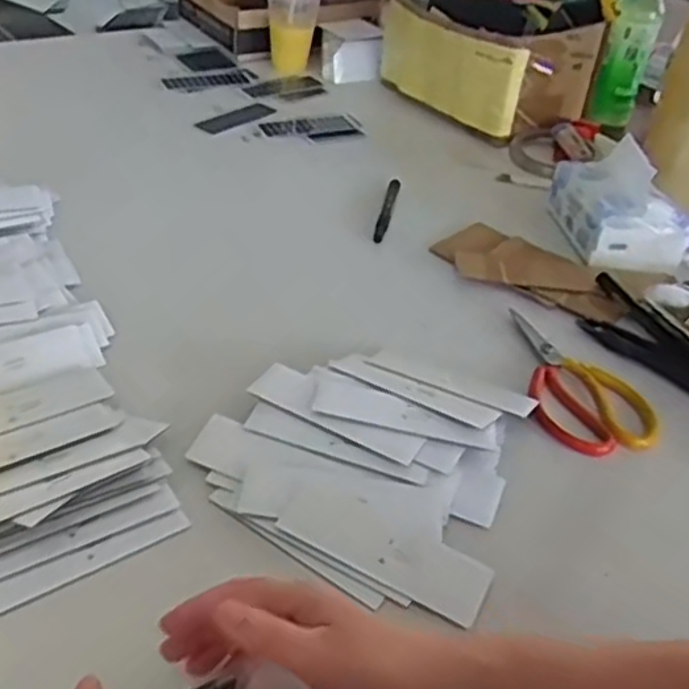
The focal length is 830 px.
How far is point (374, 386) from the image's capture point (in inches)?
25.95

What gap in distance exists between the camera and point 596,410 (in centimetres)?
69.5

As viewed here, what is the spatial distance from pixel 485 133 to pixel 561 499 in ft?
2.043

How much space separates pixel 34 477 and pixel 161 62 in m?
0.816

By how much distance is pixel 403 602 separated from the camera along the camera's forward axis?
1.738 ft

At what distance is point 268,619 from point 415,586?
5.83 inches

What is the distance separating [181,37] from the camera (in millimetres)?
1246

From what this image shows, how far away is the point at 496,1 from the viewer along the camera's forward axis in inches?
40.01

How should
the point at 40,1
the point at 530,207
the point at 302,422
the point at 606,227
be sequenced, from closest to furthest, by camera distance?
the point at 302,422 → the point at 606,227 → the point at 530,207 → the point at 40,1

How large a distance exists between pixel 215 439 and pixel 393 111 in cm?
71.3

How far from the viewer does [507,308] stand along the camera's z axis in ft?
2.606

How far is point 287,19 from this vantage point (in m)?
1.169

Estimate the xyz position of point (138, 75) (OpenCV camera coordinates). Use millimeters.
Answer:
(-292, -383, 1141)

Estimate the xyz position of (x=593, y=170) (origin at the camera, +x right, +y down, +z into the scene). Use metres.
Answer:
(0.261, -0.184, 0.883)

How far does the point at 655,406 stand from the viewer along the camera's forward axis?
712mm

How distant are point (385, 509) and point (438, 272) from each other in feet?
1.084

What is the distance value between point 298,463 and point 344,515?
0.052 m

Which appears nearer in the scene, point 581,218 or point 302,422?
point 302,422

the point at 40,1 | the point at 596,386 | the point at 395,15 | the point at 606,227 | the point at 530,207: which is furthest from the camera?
the point at 40,1

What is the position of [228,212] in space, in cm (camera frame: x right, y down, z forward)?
(-14.6, -16.6, 102.6)

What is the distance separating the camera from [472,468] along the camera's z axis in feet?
2.000

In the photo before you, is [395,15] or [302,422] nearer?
[302,422]

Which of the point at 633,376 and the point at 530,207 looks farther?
the point at 530,207
